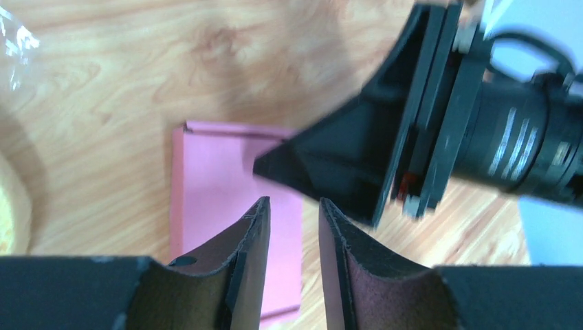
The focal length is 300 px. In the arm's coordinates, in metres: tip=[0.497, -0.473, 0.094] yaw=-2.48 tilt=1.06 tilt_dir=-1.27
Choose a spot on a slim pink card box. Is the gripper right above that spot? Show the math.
Slim pink card box: at (217, 189)
Going straight down, the gripper lands at: (241, 197)
Error right in the image ~ -0.024 m
Error up in the image ~ 0.006 m
Image right, in the arm's axes = (cos(yaw), sin(yaw)) = (cos(-2.48), sin(-2.48)) = (-0.789, -0.614)
Image up, in the arm's axes = (-sin(yaw), cos(yaw)) = (0.614, -0.789)
Move = error right * image right + error up * image up = -0.024 * (-0.789, -0.614) + 0.006 * (0.614, -0.789) = (0.023, 0.010) m
New position = tip + move = (0.497, -0.473) + (0.023, 0.010) = (0.520, -0.463) m
Distance to move = sqrt(0.023**2 + 0.010**2) = 0.025 m
Lined up (within 0.02 m)? 0.025 >= 0.02, so no
